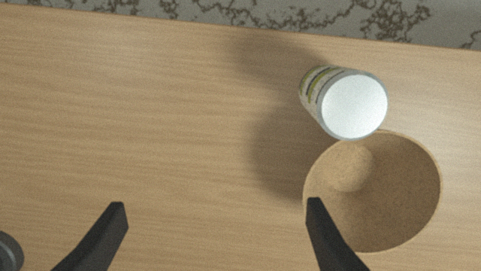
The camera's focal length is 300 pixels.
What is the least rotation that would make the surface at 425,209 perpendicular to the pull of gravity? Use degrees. 77 deg
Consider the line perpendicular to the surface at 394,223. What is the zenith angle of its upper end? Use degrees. 68 deg
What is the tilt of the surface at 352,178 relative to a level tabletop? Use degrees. 0 deg
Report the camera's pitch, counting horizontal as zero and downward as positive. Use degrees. 74 deg
